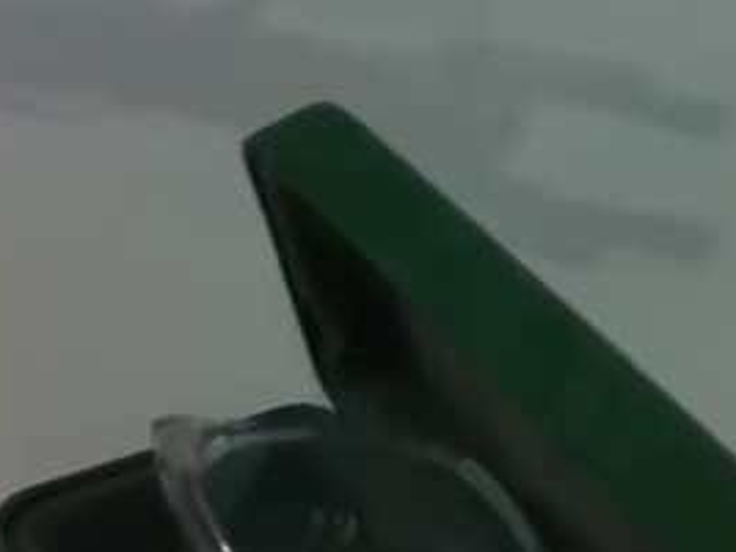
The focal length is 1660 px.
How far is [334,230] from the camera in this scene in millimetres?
237

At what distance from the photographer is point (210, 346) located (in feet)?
1.074

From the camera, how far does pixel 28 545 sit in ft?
0.861

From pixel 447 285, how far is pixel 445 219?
13mm

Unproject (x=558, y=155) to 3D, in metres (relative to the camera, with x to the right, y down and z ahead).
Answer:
(0.045, -0.028, 0.394)

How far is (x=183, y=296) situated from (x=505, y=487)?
12.2 cm

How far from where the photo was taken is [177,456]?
0.275 meters

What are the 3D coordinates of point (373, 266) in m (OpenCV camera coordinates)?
(0.001, -0.001, 0.231)

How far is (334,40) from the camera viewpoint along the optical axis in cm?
43.2

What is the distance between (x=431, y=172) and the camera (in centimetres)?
38.3

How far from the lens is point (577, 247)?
1.191ft

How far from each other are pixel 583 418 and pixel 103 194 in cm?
18.8

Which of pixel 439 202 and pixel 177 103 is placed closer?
pixel 439 202

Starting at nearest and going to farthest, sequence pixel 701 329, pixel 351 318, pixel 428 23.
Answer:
pixel 351 318, pixel 701 329, pixel 428 23

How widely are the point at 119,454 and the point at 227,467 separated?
39mm

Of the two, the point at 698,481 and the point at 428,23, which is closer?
the point at 698,481

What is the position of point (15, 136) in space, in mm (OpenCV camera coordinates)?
(-77, -30, 384)

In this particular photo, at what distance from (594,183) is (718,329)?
2.30 inches

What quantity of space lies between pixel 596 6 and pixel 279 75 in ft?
0.321

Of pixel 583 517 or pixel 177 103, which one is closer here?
pixel 583 517

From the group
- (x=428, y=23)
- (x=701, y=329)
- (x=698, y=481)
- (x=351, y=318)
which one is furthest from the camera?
(x=428, y=23)

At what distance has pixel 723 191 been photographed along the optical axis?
0.386 m

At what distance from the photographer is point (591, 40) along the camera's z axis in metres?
0.444
